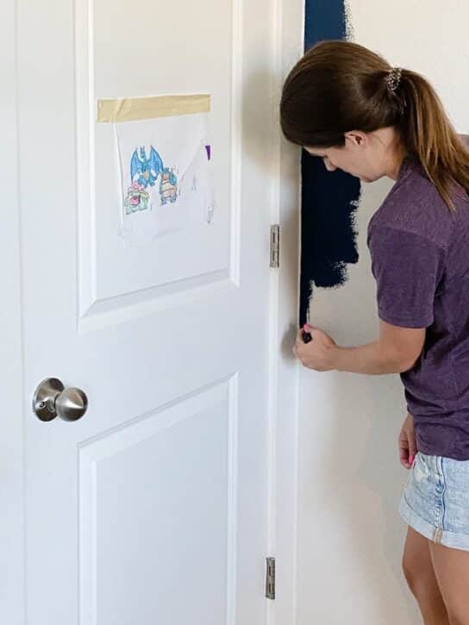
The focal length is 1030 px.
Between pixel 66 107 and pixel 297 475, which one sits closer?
pixel 66 107

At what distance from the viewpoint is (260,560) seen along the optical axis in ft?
7.34

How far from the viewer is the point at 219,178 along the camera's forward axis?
6.37ft

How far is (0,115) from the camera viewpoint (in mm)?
1369

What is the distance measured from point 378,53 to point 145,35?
1.85 feet

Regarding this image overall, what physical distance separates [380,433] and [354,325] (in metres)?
0.24

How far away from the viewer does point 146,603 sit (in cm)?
181

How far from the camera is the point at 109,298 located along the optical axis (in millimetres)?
1639

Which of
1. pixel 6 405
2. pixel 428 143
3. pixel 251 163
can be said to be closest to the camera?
pixel 6 405

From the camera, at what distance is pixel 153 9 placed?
1708mm

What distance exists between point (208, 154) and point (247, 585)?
920mm

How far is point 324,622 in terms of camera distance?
2290 mm

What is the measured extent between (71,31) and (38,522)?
0.71 metres

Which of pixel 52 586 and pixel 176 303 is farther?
pixel 176 303

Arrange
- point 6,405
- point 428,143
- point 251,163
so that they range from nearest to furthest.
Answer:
point 6,405
point 428,143
point 251,163

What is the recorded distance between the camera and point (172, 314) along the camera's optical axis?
5.95 ft

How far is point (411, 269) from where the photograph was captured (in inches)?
64.9

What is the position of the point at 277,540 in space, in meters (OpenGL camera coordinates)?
(0.10, -0.51, -2.26)

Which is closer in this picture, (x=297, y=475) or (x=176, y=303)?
(x=176, y=303)

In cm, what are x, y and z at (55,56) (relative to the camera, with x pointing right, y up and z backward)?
(-25, 36, -148)

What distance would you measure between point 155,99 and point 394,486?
96cm

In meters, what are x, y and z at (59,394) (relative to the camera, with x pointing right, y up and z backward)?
(-0.26, -0.12, -1.50)

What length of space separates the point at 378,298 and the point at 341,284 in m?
0.50
